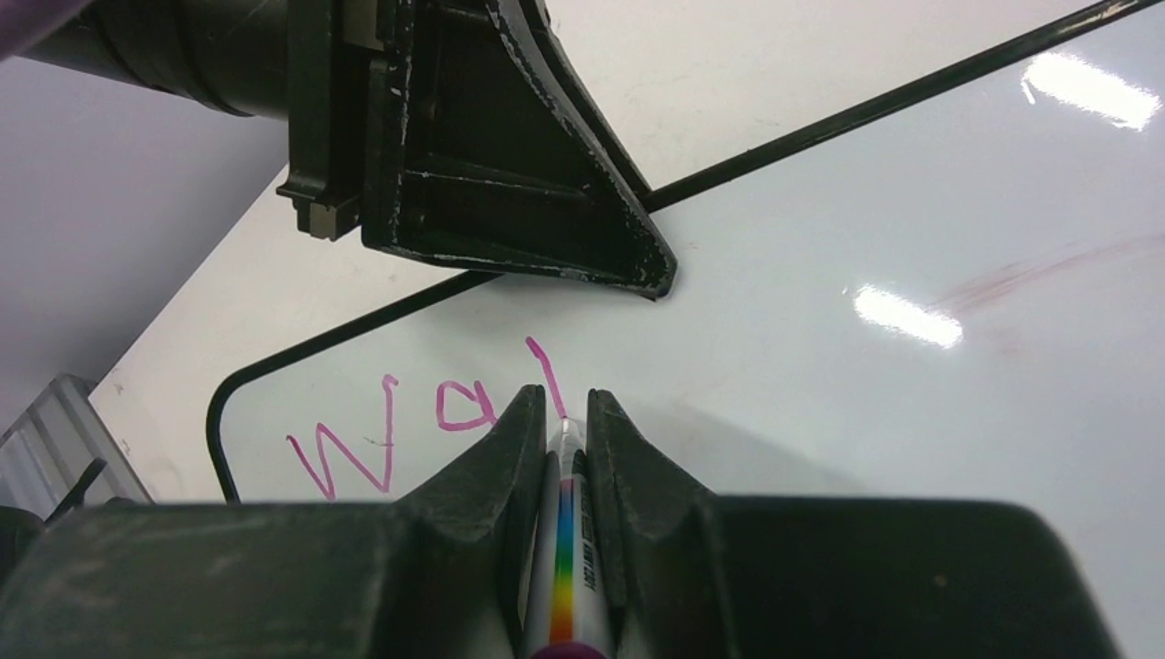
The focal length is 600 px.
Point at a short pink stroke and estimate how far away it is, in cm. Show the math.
Position in the image: (478, 397)
Opposite edges: (436, 405), (491, 405)
Apparent size = 491 − 436 = 55 px
True size ≈ 1.9 cm
Distance from the camera = focal length × true size / apparent size = 600 × 1.9 / 55 = 20.7 cm
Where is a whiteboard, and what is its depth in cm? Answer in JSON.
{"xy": [900, 343], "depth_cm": 16.5}
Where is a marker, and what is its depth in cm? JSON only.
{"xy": [568, 625], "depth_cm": 6.8}
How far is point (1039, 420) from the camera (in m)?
0.156
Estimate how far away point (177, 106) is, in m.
0.541
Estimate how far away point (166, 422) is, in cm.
48.5
